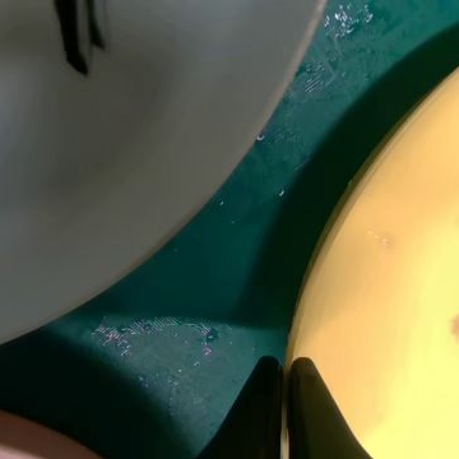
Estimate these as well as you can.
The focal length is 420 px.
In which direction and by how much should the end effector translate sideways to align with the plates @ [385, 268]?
right: 27 millimeters

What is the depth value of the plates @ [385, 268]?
approx. 107 millimeters

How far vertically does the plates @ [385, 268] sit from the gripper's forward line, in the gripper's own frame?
up: 17 millimeters

